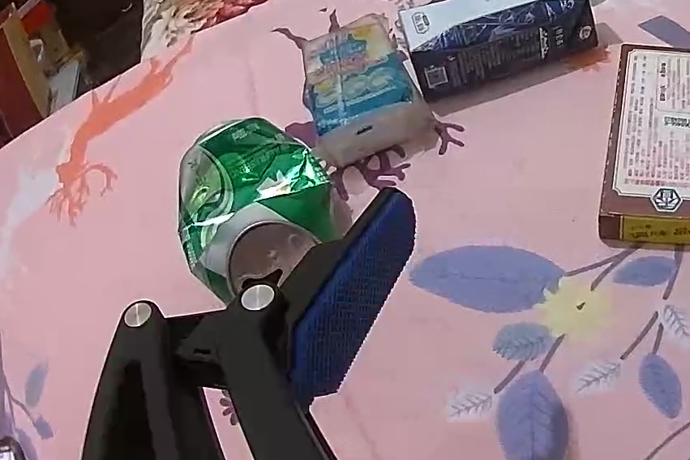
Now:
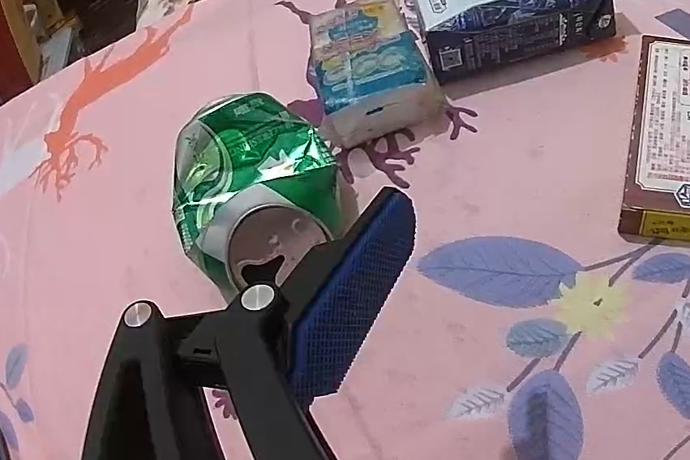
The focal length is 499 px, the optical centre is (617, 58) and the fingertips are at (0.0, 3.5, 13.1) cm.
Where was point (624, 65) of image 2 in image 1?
[606, 74]
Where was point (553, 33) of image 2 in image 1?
[534, 47]
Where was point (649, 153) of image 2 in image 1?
[627, 159]
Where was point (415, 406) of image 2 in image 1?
[409, 408]
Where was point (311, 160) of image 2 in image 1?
[306, 179]
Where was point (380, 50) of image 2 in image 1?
[369, 72]
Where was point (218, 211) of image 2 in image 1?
[219, 230]
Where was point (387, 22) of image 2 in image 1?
[375, 44]
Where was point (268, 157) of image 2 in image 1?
[266, 178]
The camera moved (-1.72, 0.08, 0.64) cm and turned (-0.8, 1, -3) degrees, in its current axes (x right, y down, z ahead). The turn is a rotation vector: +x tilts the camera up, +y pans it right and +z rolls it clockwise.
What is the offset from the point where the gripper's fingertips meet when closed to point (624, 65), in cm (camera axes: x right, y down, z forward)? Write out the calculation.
Same point in image 1: (606, 74)
Lens distortion: small
With the camera's turn undone = (606, 74) rotated by (0.8, -1, 3) degrees = (597, 66)
Parallax in x = 597 − 624 = -27 px
Pixels from centre = 597 − 617 = -20 px
Depth = (focal length × move right − pixels from centre × move ahead) ÷ parallax = (499 × (-1.72) − (-20) × 0.64) ÷ (-27) = (-858.28 − (-12.8)) ÷ (-27) = -845.48 ÷ (-27) = 31.3 cm
Right of the camera = (x − centre x) × depth ÷ focal length = (624 − 617) × 31.3 ÷ 499 = 0.4 cm
Down from the camera = (y − centre y) × depth ÷ focal length = (65 − 58) × 31.3 ÷ 499 = 0.4 cm
From the fingertips = (right, down, depth) − fingertips = (0.4, 0.4, 31.3) − (0.0, 3.5, 13.1) = (0.4, -3.1, 18.2) cm
Would the fingertips close on that exact spot? no
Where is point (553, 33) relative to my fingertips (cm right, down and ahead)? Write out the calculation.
Same point in image 1: (534, 47)
Lens distortion: small
With the camera's turn undone = (534, 47) rotated by (0.8, -1, 3) degrees = (526, 35)
Parallax in x = 526 − 553 = -27 px
Pixels from centre = 526 − 617 = -91 px
Depth = (focal length × move right − pixels from centre × move ahead) ÷ parallax = (499 × (-1.72) − (-91) × 0.64) ÷ (-27) = (-858.28 − (-58.24)) ÷ (-27) = -800.04 ÷ (-27) = 29.6 cm
Right of the camera = (x − centre x) × depth ÷ focal length = (553 − 617) × 29.6 ÷ 499 = -3.8 cm
Down from the camera = (y − centre y) × depth ÷ focal length = (33 − 58) × 29.6 ÷ 499 = -1.5 cm
From the fingertips = (right, down, depth) − fingertips = (-3.8, -1.5, 29.6) − (0.0, 3.5, 13.1) = (-3.8, -5.0, 16.5) cm
Would the fingertips close on that exact spot? no
